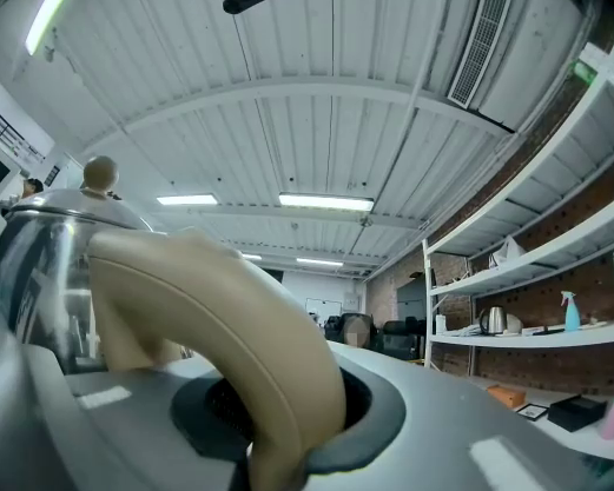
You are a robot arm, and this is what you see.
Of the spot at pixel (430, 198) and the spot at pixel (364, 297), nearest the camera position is the spot at pixel (430, 198).
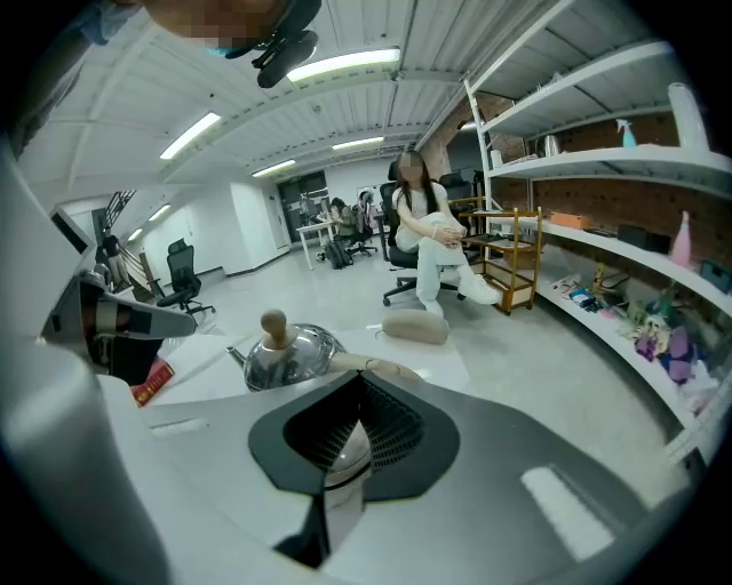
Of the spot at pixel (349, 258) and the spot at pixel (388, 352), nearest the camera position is the spot at pixel (388, 352).
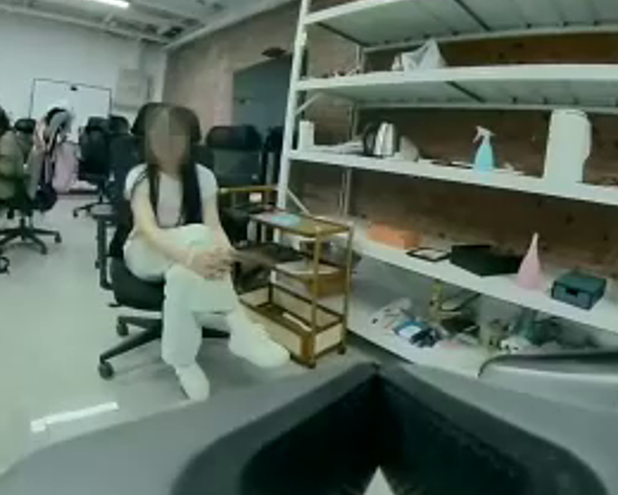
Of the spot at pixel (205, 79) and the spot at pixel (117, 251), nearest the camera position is the spot at pixel (117, 251).
